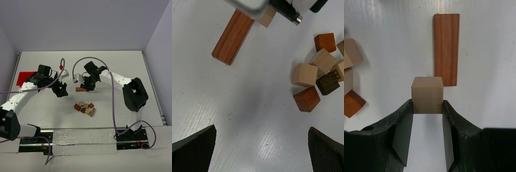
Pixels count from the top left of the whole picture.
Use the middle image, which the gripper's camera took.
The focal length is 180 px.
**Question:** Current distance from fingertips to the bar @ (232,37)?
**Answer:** 17.3 cm.

